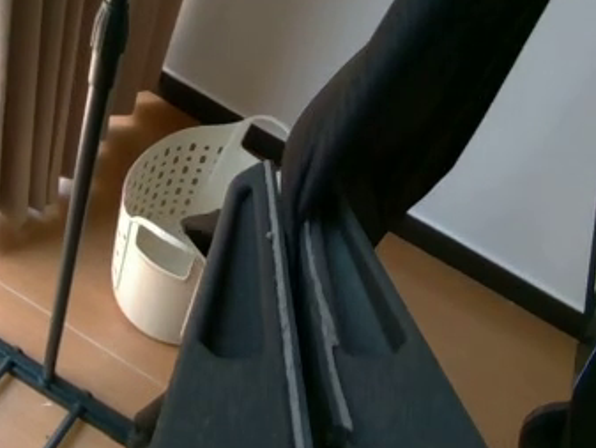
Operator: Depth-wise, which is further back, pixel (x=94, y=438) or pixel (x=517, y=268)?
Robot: Pixel (x=517, y=268) is further away.
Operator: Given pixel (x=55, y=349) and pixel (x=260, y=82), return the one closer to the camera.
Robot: Pixel (x=55, y=349) is nearer the lens.
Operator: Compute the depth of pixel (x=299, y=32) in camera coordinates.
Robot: Approximately 5.1 ft.
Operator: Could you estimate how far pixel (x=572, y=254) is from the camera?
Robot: 5.5 ft.
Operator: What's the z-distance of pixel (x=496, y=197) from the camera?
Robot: The depth is 5.4 ft.
